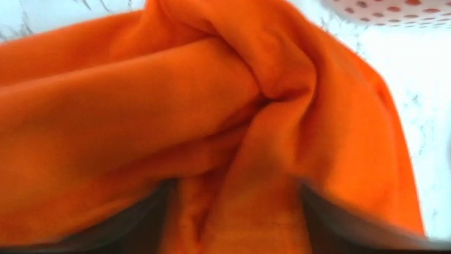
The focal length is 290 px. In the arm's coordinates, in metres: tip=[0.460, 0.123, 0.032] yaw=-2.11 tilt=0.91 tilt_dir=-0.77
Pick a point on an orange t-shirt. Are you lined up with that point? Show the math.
Orange t-shirt: pixel (223, 89)
Where the gripper would land if lowered straight down: (233, 182)
Offset right in the image ≈ -0.009 m
Offset up in the image ≈ 0.044 m
Image right, in the arm's axes = (cos(yaw), sin(yaw)) = (cos(-2.11), sin(-2.11)) = (-0.513, -0.858)
Image up, in the arm's axes = (-sin(yaw), cos(yaw)) = (0.858, -0.513)
Move = offset right × image right + offset up × image up = -0.009 × (-0.513, -0.858) + 0.044 × (0.858, -0.513) = (0.042, -0.015) m
Target = tip + move = (0.460, 0.123) + (0.042, -0.015) = (0.502, 0.108) m
Length of the move = √(0.042² + (-0.015)²) = 0.045 m
Lined up (within 0.02 m)? 0.045 ≥ 0.02, so no
